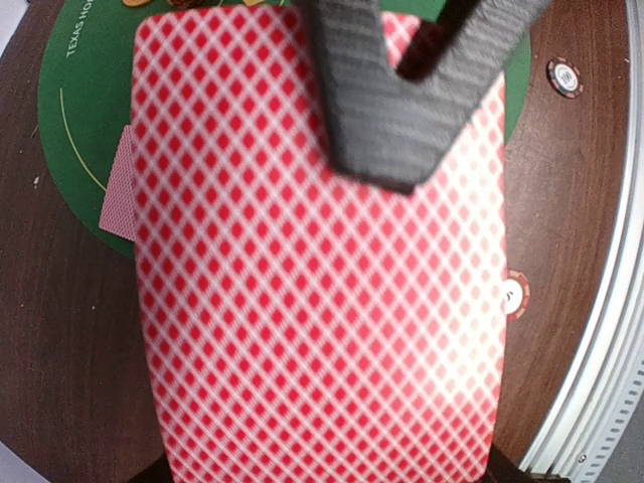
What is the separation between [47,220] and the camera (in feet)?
0.786

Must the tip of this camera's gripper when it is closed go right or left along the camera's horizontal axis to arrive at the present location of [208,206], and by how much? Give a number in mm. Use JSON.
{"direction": "left", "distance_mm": 19}

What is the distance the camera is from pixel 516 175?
0.758 ft

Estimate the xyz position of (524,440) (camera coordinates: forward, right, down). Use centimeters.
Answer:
(24.1, 17.7, 17.1)

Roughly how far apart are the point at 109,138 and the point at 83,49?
11.7 centimetres

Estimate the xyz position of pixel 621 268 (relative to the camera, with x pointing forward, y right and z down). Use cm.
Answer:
(23.1, 26.6, 1.5)

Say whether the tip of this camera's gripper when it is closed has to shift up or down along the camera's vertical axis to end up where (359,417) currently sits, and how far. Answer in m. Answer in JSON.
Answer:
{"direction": "up", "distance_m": 0.025}

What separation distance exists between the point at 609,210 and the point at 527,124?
11.1 cm

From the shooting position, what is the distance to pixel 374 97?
4.1 centimetres

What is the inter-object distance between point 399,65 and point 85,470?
1.445 ft

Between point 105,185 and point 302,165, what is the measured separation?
10.44 inches

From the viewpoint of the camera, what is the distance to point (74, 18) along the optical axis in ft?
0.748

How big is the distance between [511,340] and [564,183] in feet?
0.446

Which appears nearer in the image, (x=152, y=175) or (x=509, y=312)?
(x=152, y=175)

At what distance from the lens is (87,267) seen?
24.0 centimetres

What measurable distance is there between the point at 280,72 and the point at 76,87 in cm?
32.5

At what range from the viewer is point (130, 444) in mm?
247

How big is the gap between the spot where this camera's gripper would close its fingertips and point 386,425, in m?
0.047

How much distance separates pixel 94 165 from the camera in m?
0.234

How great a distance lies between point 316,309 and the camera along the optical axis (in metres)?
0.050

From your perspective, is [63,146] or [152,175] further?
[63,146]

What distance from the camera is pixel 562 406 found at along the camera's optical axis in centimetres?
23.8

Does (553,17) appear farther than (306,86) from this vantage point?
Yes

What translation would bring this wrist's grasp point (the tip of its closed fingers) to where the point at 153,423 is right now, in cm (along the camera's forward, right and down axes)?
(15.2, -15.8, 9.9)

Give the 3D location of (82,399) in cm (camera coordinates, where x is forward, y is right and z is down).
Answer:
(24.6, -24.2, 14.4)
